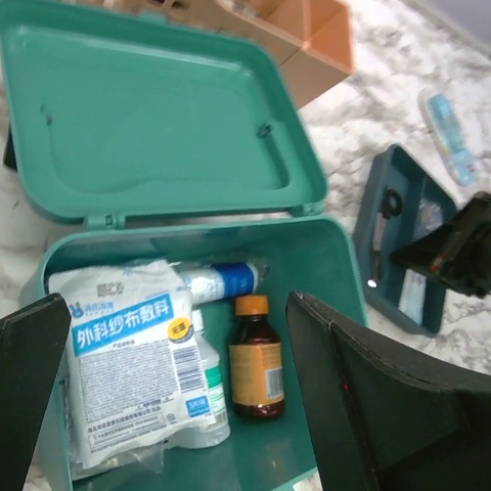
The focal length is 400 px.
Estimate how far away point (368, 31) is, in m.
0.585
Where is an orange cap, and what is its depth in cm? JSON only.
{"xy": [250, 304], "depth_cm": 34.5}
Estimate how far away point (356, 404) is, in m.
0.088
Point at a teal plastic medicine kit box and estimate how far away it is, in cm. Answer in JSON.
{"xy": [147, 123], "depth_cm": 27.4}
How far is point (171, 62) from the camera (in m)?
0.304
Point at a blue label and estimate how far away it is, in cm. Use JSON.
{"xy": [102, 331], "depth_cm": 23.8}
